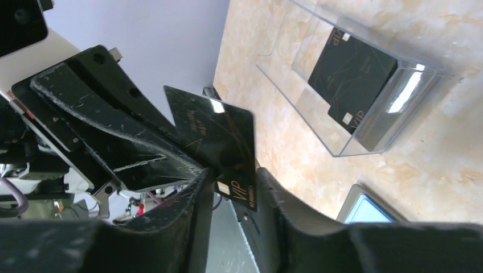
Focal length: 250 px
How far are the gripper fingertips from the thin dark credit card @ [215, 127] in mm? Answer: 36 millimetres.
